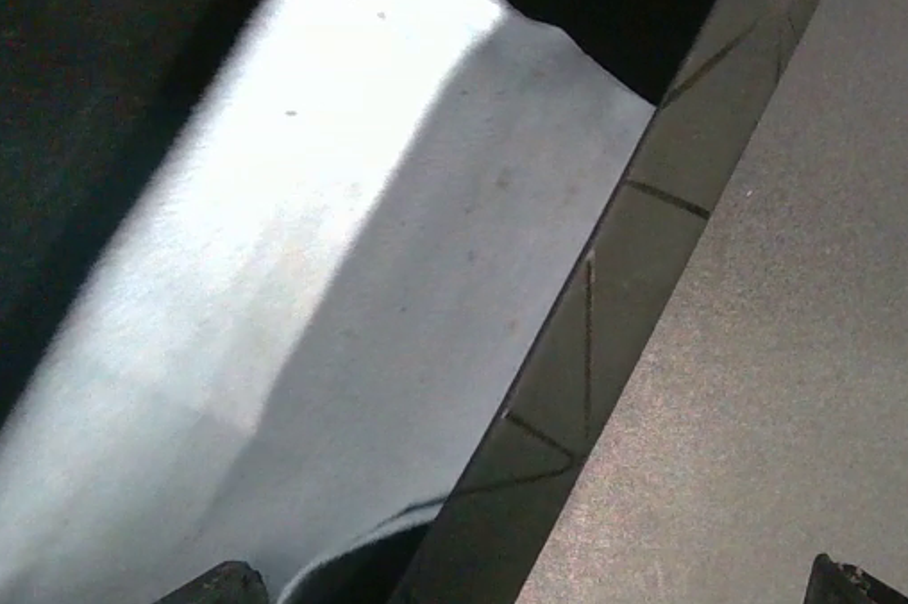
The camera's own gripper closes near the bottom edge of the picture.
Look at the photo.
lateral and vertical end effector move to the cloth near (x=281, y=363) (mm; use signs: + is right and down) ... -37, -27
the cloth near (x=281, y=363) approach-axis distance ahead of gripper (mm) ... 18
